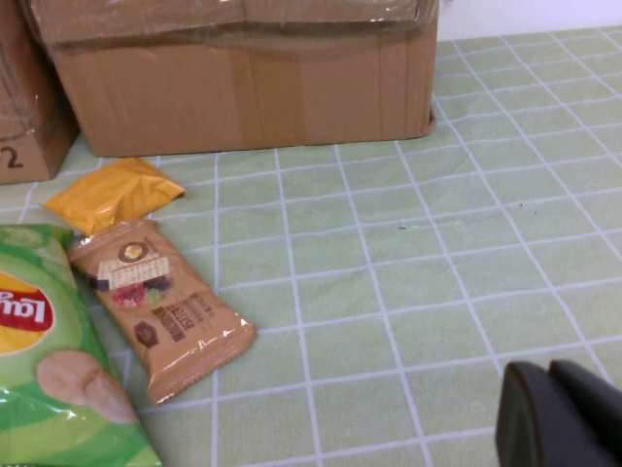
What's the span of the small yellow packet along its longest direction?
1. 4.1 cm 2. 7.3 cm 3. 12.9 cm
2
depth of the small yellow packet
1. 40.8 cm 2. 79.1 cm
1
